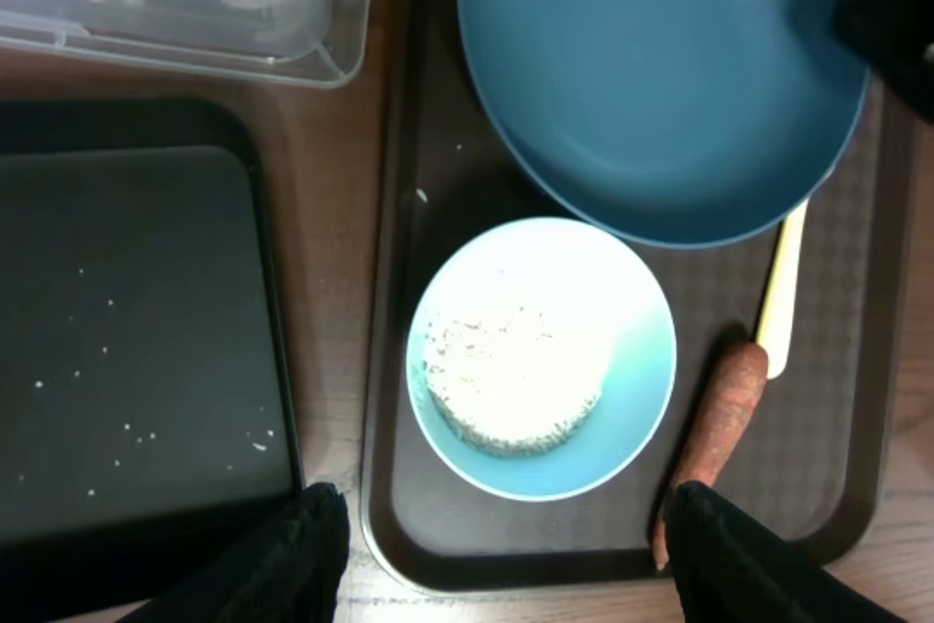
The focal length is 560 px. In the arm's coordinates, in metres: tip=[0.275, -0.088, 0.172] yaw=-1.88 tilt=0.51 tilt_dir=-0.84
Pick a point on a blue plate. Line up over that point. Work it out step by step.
Blue plate: at (673, 104)
Spot straight below the gripper: (404, 383)
Error right in the image: about 0.142 m
Error up in the image: about 0.139 m
Image right, in the arm's axes = (cos(yaw), sin(yaw)) = (cos(-1.88), sin(-1.88)) = (-0.304, -0.953)
Image up, in the arm's axes = (-sin(yaw), cos(yaw)) = (0.953, -0.304)
Move = error right * image right + error up * image up = 0.142 * (-0.304, -0.953) + 0.139 * (0.953, -0.304) = (0.089, -0.178) m
Goal = tip + move = (0.275, -0.088) + (0.089, -0.178) = (0.364, -0.266) m
Distance to move = sqrt(0.089^2 + (-0.178)^2) = 0.199 m
Lined up already (within 0.02 m)? 0.199 >= 0.02, so no
